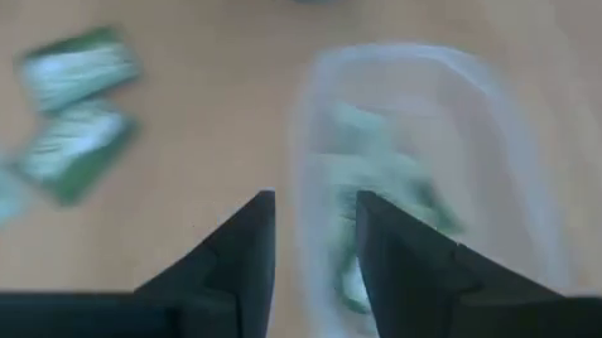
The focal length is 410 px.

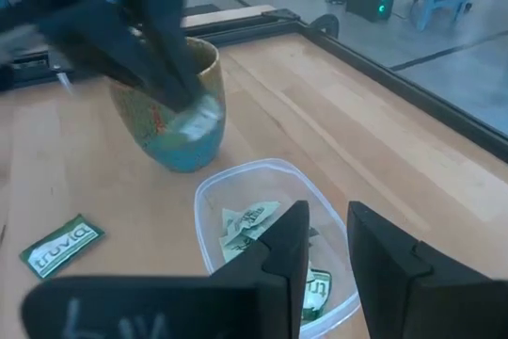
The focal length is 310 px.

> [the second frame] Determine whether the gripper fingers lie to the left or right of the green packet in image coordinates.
Right.
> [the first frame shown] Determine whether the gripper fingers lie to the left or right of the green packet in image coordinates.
Right.
